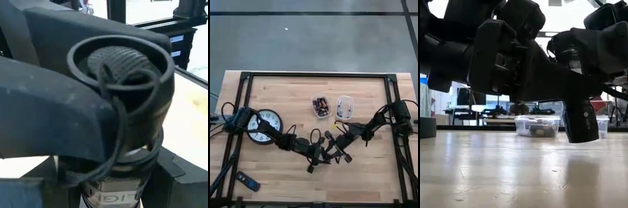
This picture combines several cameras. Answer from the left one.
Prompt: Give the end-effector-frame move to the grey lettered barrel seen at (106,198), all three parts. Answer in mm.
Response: 4mm left, 4mm down, 41mm back.

